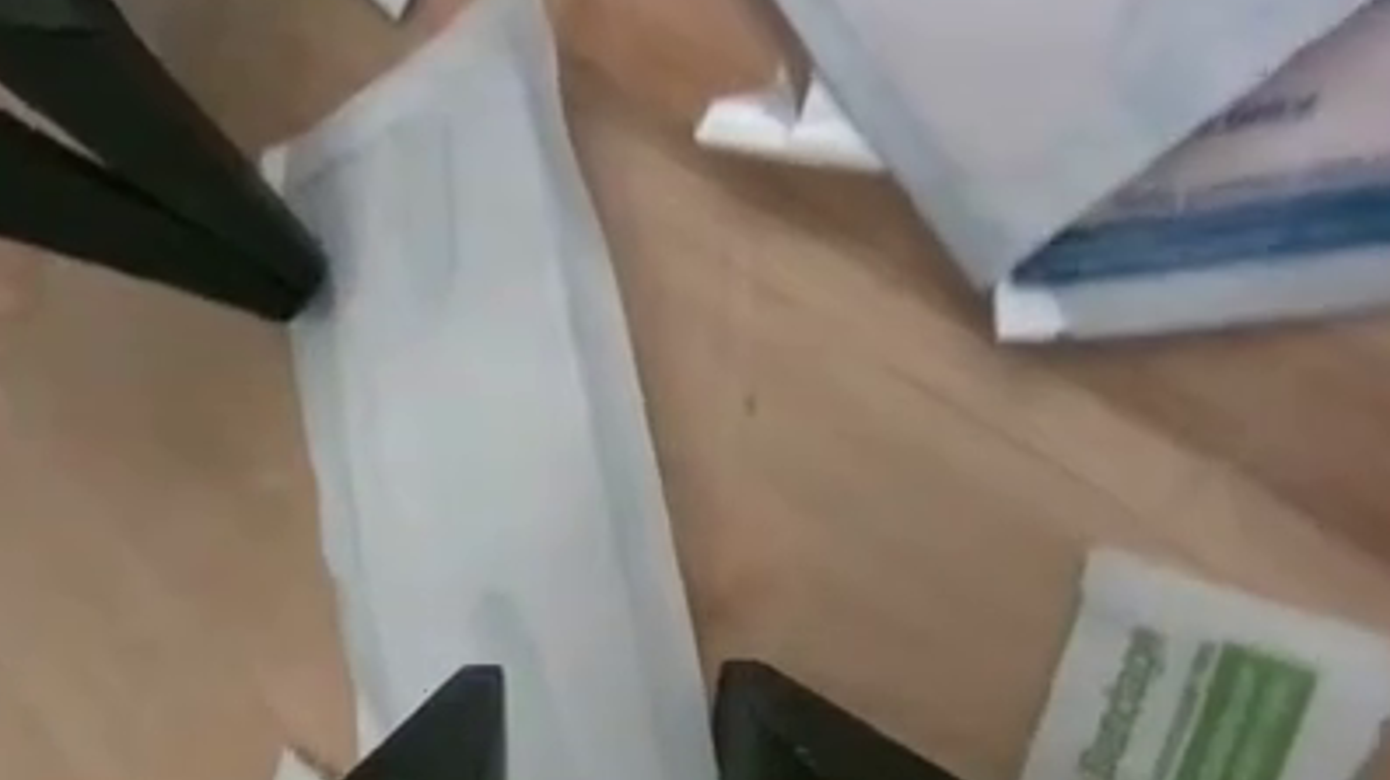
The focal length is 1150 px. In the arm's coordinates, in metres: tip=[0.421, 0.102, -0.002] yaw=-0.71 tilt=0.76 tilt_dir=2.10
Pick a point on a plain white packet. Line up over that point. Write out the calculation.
Plain white packet: at (495, 526)
Going straight down, the gripper lands at: (660, 722)
Offset right in the picture ≈ -0.023 m
Offset up in the picture ≈ 0.017 m
Picture right, in the arm's axes = (cos(yaw), sin(yaw)) = (cos(-0.71), sin(-0.71)) = (0.758, -0.652)
Picture up, in the arm's axes = (-sin(yaw), cos(yaw)) = (0.652, 0.758)
Move = offset right × picture right + offset up × picture up = -0.023 × (0.758, -0.652) + 0.017 × (0.652, 0.758) = (-0.006, 0.028) m
Goal = tip + move = (0.421, 0.102) + (-0.006, 0.028) = (0.415, 0.130) m
Length of the move = √((-0.006)² + 0.028²) = 0.029 m
Lined up already (within 0.02 m)? 0.029 ≥ 0.02, so no
